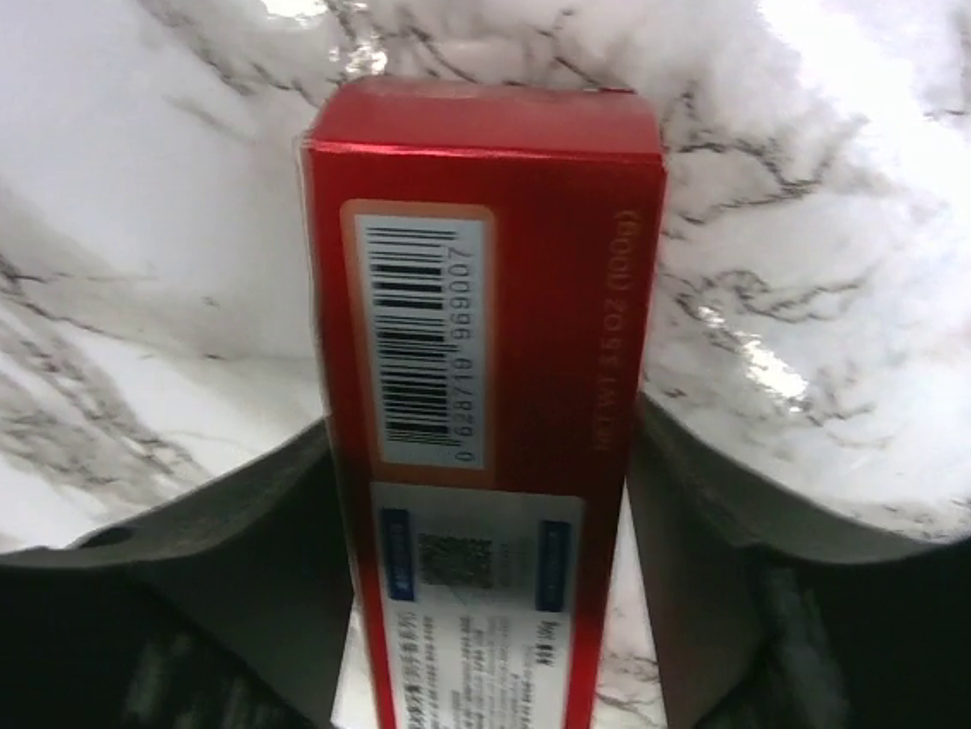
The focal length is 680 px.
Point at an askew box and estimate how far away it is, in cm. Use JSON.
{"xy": [484, 218], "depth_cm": 8.7}
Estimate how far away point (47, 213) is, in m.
0.14
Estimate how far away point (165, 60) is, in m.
0.12
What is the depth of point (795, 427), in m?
0.15
